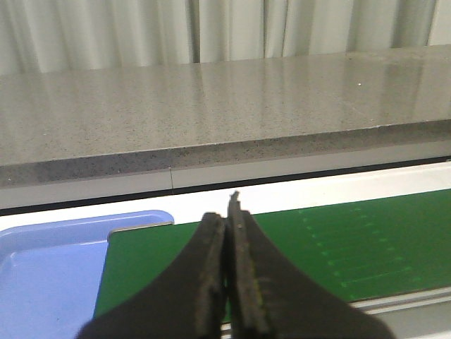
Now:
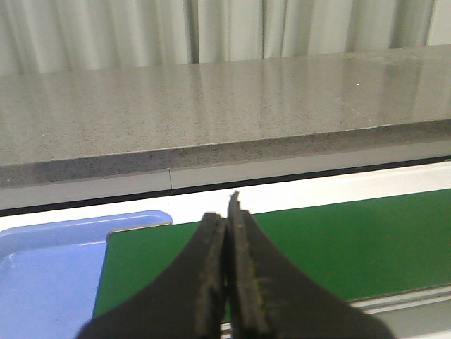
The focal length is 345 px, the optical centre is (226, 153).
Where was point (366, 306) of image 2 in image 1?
[367, 307]
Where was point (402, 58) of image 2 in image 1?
[403, 58]
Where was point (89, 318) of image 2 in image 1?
[90, 317]
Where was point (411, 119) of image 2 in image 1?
[413, 118]
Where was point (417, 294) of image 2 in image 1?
[420, 294]
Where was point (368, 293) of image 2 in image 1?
[370, 293]
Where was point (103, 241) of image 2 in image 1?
[105, 240]
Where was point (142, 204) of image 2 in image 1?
[143, 204]
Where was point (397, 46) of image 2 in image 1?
[399, 46]
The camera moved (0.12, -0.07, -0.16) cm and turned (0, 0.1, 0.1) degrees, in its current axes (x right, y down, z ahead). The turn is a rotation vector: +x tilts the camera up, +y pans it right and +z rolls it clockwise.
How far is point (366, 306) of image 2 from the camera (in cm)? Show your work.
Same point in image 1: (367, 307)
Lens distortion: small
Without the rotation = (367, 307) rotated by (0, -0.1, -0.1) degrees = (367, 307)
Parallax in x = 367 - 366 = 1 px, too small to triangulate
Estimated depth ~ 33.2 cm
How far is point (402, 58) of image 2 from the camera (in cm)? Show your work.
Same point in image 1: (403, 58)
Lens distortion: small
Without the rotation = (403, 58) rotated by (0, -0.1, -0.1) degrees = (402, 58)
Parallax in x = 402 - 402 = 0 px, too small to triangulate
Estimated depth ~ 106.0 cm
